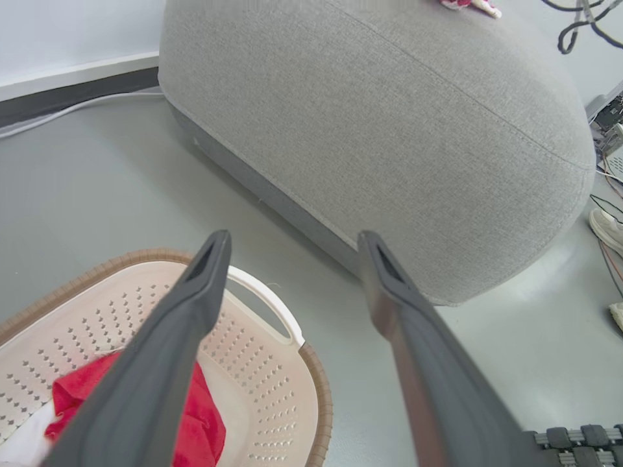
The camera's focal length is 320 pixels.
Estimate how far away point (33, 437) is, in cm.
24.8
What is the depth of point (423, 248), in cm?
32.4
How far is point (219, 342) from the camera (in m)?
0.306
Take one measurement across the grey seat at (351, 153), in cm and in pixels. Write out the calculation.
Physical span ≈ 43.6 cm
Opposite edges: (206, 153), (594, 153)
Span in pixels = 594 - 206 = 388 px
